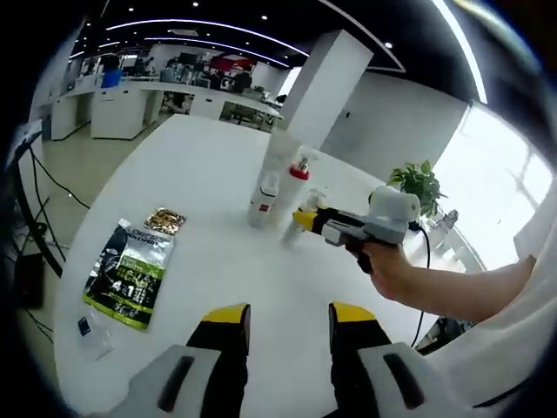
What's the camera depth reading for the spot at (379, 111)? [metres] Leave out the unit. 2.48
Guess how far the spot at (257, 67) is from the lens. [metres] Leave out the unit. 4.28
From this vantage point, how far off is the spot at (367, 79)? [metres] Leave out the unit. 2.62
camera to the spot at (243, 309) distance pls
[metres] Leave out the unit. 0.10
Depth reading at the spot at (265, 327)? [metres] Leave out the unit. 0.22
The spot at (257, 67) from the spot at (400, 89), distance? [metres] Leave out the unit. 4.47
